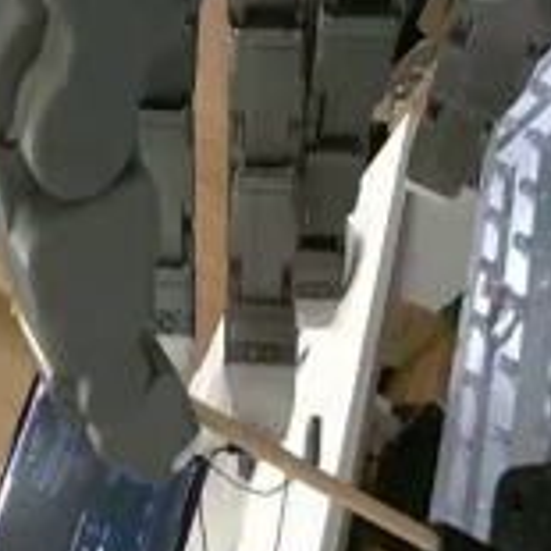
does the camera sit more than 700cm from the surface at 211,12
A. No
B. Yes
A
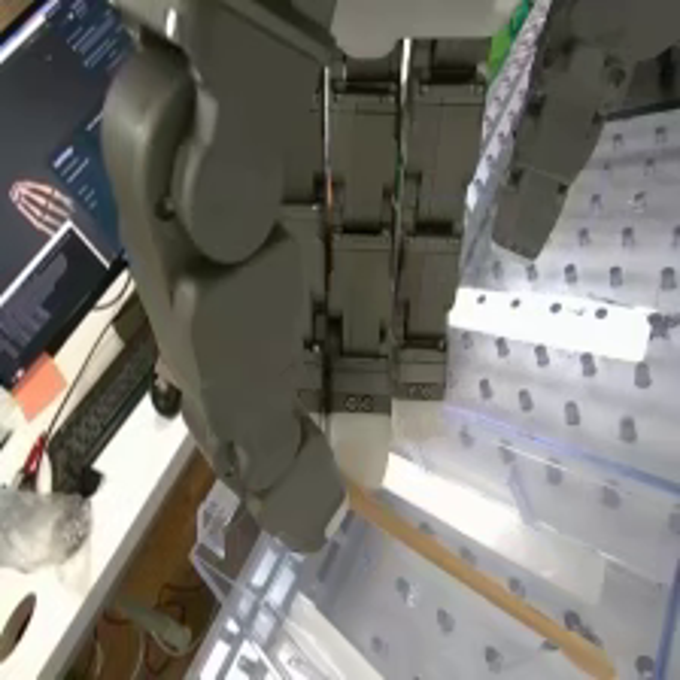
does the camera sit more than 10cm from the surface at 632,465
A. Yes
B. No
A
